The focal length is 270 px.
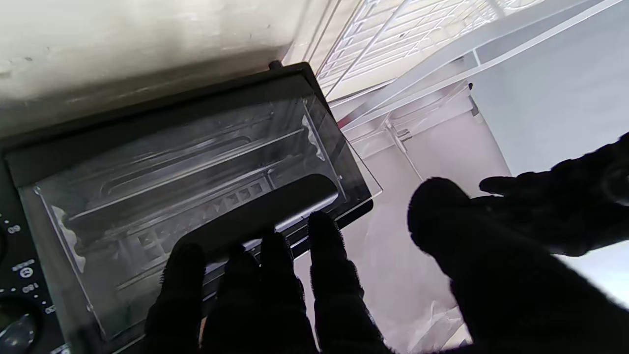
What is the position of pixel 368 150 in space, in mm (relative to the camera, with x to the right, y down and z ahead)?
(166, -68, 694)

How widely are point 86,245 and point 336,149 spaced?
220 mm

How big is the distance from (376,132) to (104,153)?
62.8 centimetres

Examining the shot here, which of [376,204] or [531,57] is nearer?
[376,204]

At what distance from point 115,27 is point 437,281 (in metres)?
0.755

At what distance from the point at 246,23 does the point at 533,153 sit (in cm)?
98.6

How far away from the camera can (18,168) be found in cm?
17.6

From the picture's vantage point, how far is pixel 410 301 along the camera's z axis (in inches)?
24.66

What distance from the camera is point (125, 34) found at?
0.166m

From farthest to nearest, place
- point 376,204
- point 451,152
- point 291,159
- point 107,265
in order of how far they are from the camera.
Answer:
point 451,152
point 376,204
point 291,159
point 107,265

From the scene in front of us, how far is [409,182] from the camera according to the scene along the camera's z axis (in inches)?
28.11

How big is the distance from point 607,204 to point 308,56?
30.3 centimetres

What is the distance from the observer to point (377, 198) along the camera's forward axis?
0.672 m

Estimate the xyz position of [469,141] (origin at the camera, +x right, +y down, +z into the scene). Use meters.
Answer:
(0.513, -0.109, 0.828)

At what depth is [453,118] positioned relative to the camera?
0.828 metres

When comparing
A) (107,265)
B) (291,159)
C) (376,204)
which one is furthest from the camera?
(376,204)

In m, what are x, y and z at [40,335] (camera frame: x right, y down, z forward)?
(-0.158, 0.095, 0.157)

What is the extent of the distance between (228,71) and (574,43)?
3.246 ft

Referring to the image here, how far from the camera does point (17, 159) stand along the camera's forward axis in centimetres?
17.7

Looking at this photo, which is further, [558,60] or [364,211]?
[558,60]

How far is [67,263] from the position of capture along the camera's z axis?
17.9cm

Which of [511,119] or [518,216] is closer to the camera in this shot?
[518,216]

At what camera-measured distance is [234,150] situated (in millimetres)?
245
